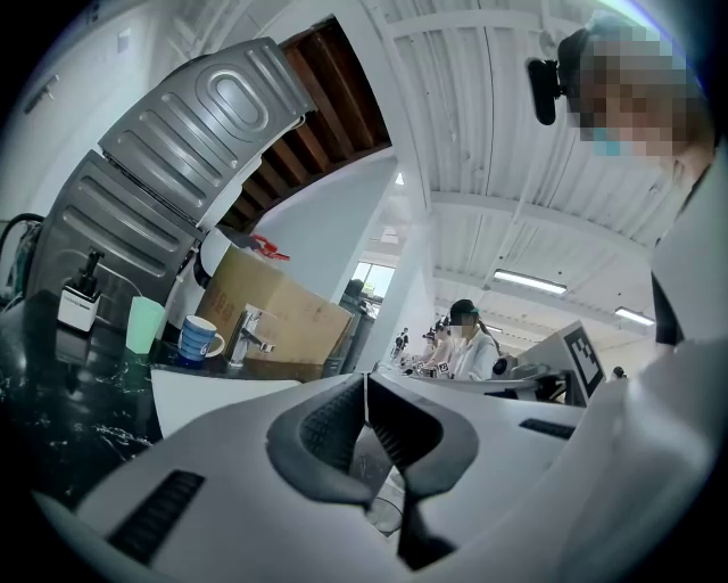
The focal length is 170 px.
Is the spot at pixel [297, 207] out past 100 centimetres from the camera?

Yes

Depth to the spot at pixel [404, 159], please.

Somewhere near 135 centimetres.

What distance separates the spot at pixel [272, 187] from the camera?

I'd estimate 155 centimetres.

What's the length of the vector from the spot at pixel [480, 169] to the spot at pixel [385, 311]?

176 centimetres

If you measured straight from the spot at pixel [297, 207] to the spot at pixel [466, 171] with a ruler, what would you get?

Best guess: 181 centimetres.

